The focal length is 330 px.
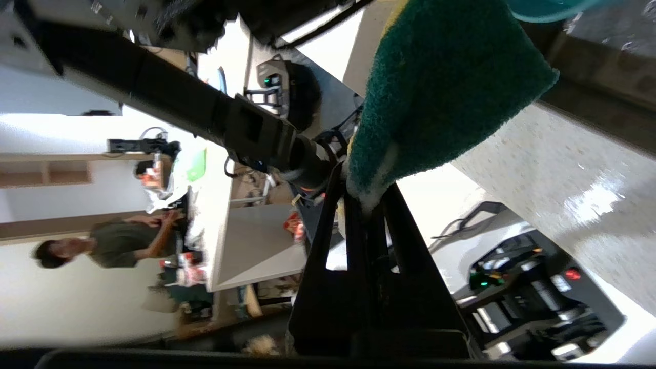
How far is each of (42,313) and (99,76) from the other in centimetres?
382.0

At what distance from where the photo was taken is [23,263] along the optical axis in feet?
9.350

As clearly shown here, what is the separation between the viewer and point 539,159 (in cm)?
30.3

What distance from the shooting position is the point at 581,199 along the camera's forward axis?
27.7 centimetres

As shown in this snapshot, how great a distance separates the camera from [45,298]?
9.740 ft

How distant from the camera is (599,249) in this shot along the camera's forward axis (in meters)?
0.270

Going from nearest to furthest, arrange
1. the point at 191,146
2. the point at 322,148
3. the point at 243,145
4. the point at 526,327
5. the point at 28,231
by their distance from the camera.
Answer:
the point at 243,145 < the point at 322,148 < the point at 526,327 < the point at 191,146 < the point at 28,231

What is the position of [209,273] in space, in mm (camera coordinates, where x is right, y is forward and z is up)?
(-581, 1566, -425)

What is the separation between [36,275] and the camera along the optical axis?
2.906 metres

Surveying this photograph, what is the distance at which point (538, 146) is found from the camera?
0.995 feet

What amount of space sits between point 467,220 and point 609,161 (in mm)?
848

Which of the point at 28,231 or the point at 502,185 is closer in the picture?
the point at 502,185

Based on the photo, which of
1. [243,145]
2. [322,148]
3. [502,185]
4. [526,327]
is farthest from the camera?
[526,327]

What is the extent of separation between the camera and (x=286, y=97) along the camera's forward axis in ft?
6.219

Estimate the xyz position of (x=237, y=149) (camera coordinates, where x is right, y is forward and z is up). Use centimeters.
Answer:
(-12.5, 43.9, 4.6)

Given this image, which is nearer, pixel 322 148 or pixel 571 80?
pixel 571 80

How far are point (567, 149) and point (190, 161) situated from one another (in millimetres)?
1472

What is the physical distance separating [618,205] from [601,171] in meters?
0.029

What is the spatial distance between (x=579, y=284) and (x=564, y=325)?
163mm

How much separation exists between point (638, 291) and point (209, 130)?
44.4cm

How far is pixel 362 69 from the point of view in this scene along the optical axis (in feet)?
1.677

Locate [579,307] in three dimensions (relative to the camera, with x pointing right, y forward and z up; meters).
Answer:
(0.638, 0.843, -0.318)

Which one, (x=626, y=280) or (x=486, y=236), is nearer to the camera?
(x=626, y=280)
